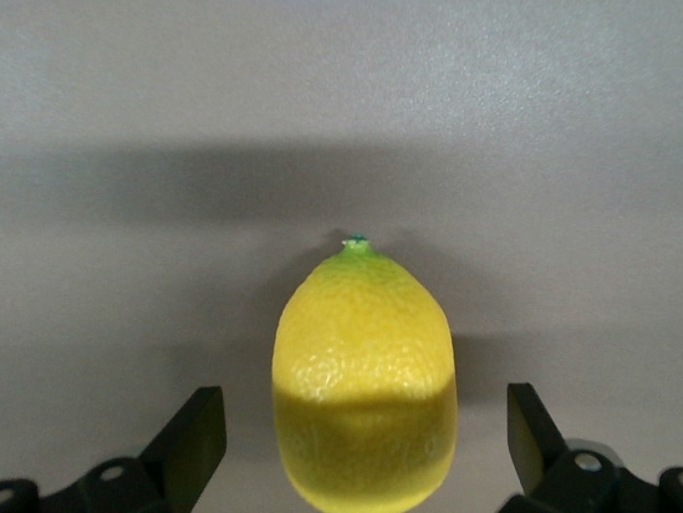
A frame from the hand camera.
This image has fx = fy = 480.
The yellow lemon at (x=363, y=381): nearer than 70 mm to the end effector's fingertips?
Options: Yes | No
Yes
